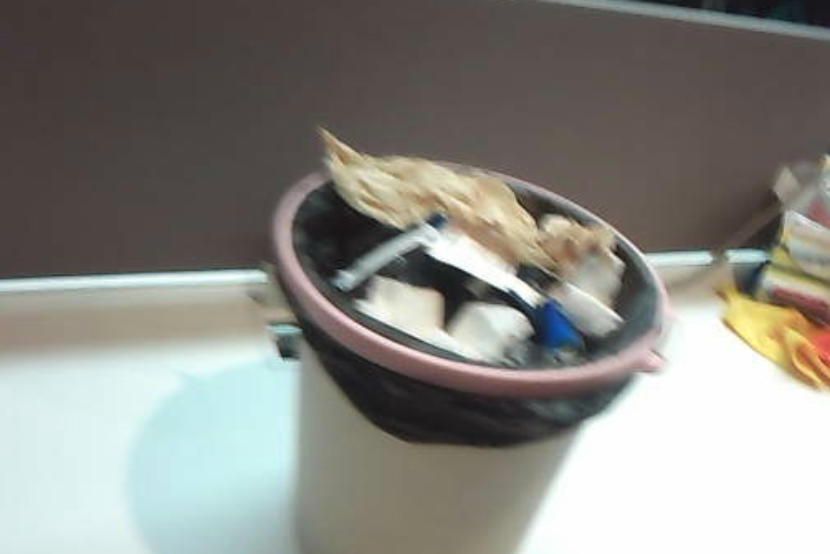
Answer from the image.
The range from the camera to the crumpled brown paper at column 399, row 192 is 19.9 in.
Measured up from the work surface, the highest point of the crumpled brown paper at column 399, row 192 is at 10.8 in.
